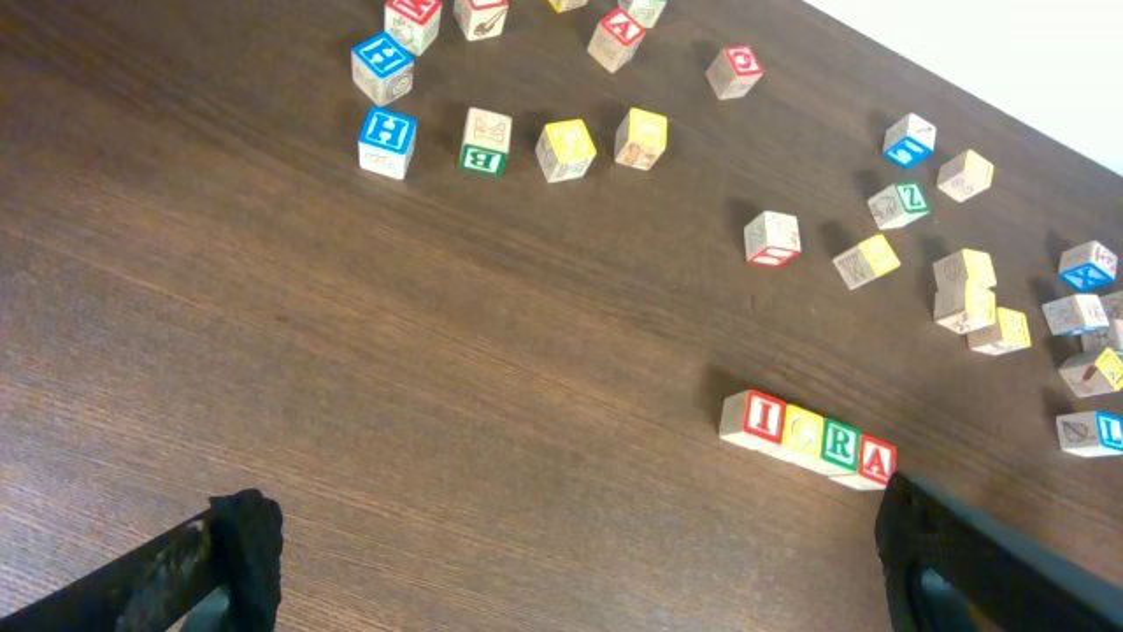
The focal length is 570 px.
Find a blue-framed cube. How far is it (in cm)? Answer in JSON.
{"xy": [388, 137], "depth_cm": 36.2}
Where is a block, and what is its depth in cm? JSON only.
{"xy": [379, 58], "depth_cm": 37.8}
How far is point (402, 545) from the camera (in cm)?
31.8
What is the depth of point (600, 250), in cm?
41.6
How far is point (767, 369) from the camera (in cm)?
42.5
